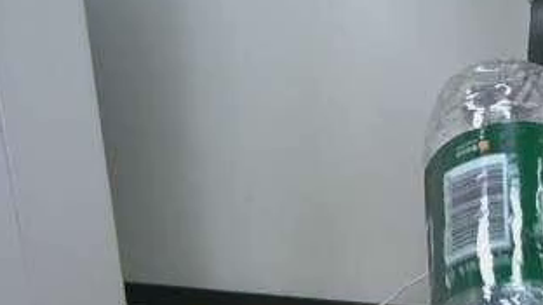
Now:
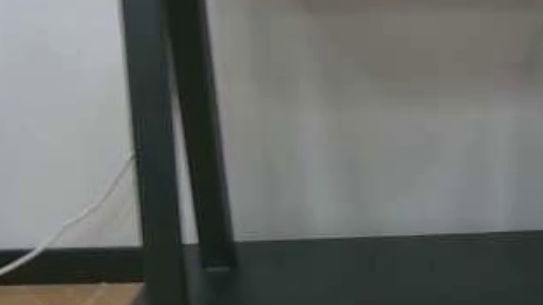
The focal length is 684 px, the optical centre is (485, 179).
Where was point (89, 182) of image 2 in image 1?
[428, 246]
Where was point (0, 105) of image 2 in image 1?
[367, 175]
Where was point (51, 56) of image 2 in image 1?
[414, 136]
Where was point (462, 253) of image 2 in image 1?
out of view
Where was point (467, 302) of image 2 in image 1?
out of view
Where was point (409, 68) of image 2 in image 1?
out of view
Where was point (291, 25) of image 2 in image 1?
out of view
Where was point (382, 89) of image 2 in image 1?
out of view
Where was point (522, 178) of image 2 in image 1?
out of view
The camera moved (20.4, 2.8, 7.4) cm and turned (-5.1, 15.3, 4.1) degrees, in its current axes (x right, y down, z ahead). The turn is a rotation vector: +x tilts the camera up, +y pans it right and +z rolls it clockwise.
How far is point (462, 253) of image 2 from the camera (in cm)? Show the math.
Match in image 1: out of view, so can't triangulate
Depth ≈ 100.2 cm
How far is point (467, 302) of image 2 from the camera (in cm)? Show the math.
Match in image 1: out of view, so can't triangulate
Depth ≈ 87.3 cm
